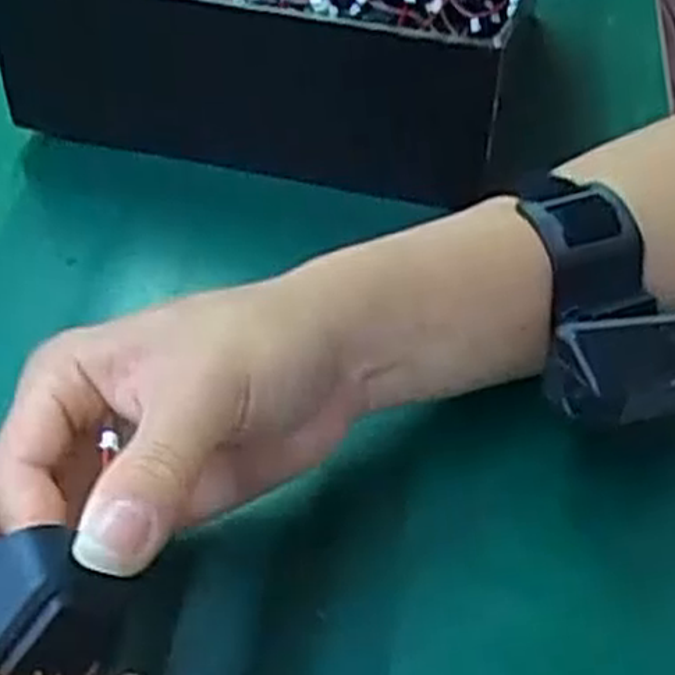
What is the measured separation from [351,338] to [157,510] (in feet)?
0.314

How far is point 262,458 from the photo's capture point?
0.303 meters

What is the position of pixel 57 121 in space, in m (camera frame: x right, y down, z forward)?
(-0.137, -0.105, 0.496)

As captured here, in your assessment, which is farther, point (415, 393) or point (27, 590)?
point (415, 393)

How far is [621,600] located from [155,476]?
173mm

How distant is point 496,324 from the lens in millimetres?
338

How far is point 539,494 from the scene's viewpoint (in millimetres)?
373

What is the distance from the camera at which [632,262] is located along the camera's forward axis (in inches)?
13.79

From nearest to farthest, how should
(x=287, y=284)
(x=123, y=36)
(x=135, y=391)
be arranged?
(x=135, y=391), (x=287, y=284), (x=123, y=36)

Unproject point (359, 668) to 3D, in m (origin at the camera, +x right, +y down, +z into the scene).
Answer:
(0.007, 0.104, 0.321)

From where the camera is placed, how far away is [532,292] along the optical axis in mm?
339

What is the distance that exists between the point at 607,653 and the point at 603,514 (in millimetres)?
55

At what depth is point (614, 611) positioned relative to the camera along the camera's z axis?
336 millimetres

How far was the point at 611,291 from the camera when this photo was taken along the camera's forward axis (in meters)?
0.348

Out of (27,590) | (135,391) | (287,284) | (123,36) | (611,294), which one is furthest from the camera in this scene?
(123,36)

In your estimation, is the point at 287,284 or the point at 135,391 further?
the point at 287,284

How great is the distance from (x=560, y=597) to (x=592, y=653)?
2.3cm

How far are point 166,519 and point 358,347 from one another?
0.097m

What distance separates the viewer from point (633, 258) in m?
0.350

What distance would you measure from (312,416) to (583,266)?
11.0cm

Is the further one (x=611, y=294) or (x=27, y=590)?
(x=611, y=294)

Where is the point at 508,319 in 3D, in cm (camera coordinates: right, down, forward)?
(5.7, -0.6, 33.9)

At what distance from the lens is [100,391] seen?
0.939 ft
